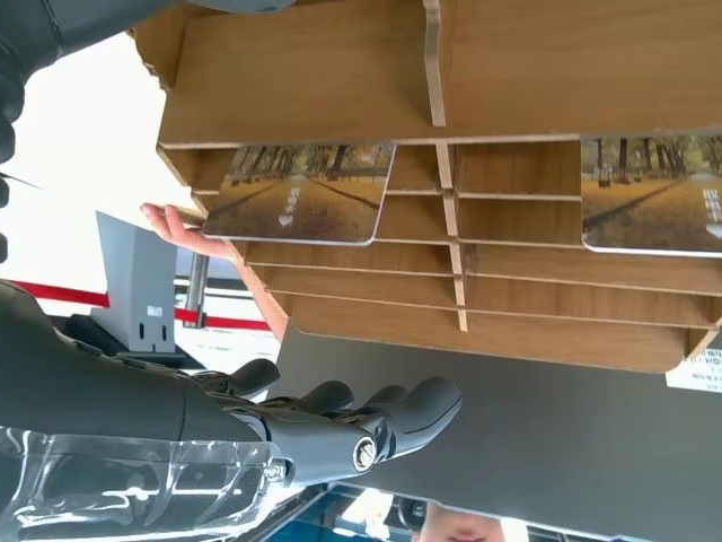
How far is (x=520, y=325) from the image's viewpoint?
0.785 feet

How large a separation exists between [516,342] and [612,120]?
13.7 centimetres

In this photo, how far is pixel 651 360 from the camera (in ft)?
0.737

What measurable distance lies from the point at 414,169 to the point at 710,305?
128 millimetres

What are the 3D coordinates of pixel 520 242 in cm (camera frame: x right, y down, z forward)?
(5.4, -1.0, 17.2)

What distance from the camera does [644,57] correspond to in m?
0.123

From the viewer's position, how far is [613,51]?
0.125 metres

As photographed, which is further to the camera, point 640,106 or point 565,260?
point 565,260

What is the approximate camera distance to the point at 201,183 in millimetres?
179

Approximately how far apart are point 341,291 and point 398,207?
0.060m

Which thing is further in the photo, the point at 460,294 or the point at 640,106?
the point at 460,294

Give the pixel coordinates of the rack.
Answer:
(557, 67)

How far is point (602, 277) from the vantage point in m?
0.182

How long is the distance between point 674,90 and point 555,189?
37mm

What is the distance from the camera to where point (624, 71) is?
0.124m

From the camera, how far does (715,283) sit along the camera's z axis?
174 millimetres

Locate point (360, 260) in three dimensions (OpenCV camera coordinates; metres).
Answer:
(0.000, -0.005, 0.211)

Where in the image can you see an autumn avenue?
(299,193)
